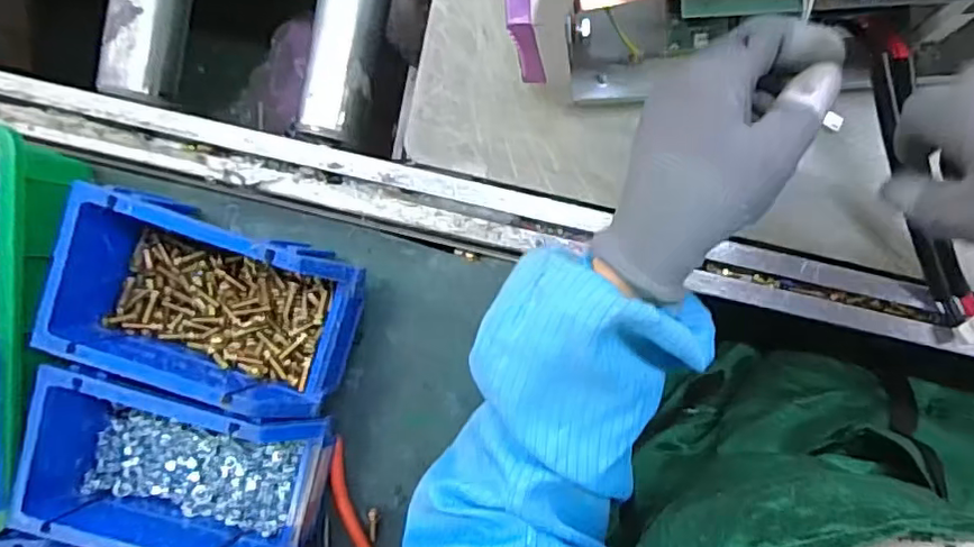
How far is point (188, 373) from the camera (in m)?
0.357
